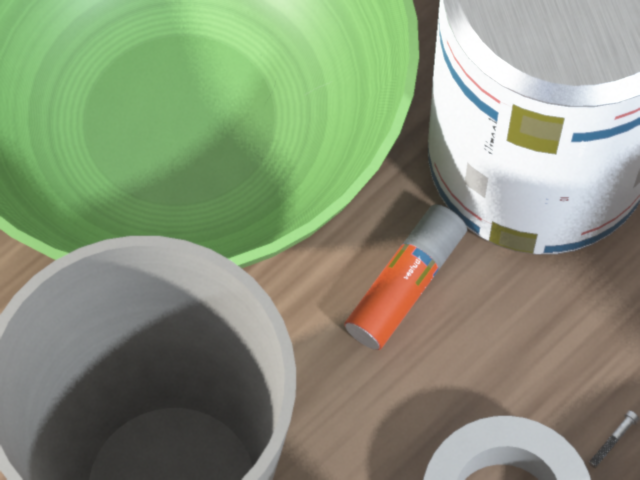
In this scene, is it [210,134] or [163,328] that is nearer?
[163,328]

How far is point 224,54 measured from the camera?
0.614 m

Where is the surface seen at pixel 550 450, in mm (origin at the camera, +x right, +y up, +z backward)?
(69, -63, -540)

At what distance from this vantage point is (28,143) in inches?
23.32

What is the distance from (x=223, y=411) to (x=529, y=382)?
98mm

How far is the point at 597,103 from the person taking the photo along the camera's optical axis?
0.489 m

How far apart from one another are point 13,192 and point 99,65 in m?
0.064

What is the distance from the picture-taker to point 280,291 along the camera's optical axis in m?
0.583

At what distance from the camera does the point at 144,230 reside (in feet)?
1.918

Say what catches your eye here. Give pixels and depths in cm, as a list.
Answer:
- bolt (614, 438): 55.7 cm

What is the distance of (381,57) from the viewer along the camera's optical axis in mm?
580

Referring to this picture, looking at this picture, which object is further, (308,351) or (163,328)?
(308,351)

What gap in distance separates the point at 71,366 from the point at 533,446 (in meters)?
0.140

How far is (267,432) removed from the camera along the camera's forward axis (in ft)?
1.676

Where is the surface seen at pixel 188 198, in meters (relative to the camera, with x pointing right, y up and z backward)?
(-0.043, 0.014, -0.592)

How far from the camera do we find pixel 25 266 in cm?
58.8

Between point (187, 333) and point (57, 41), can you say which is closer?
point (187, 333)

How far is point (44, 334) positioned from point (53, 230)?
0.081 m
